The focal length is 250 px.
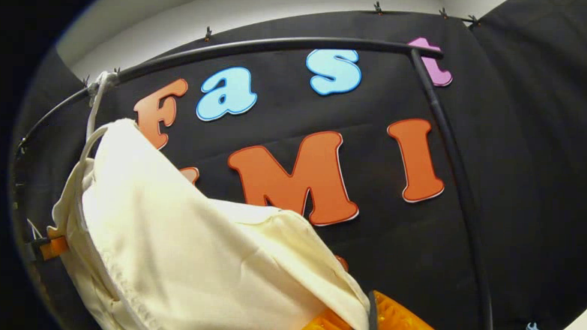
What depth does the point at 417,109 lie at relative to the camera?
730mm

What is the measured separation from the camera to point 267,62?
0.861 meters

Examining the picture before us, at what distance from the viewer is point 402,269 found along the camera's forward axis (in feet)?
2.060

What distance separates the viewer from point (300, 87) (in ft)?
2.646

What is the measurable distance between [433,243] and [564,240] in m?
0.637

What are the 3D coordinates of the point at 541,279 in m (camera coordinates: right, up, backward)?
(1.018, -0.557, -0.483)

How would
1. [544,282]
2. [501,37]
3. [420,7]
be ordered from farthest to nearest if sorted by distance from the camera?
[420,7] > [501,37] > [544,282]

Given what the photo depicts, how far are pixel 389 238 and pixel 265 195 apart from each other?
0.408m

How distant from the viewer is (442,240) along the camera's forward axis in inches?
24.61

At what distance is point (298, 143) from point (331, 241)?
35.1 cm

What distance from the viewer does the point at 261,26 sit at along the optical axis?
3.138 ft

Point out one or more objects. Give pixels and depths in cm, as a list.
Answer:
- black rail (271, 46): 24.4 cm

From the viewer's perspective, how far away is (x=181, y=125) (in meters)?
0.830

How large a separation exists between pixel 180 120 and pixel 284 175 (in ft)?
1.603

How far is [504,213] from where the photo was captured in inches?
23.76

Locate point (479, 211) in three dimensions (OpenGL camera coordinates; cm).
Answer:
(62.8, -17.4, -62.6)

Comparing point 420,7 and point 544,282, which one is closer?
point 544,282

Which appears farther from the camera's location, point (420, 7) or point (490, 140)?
point (420, 7)
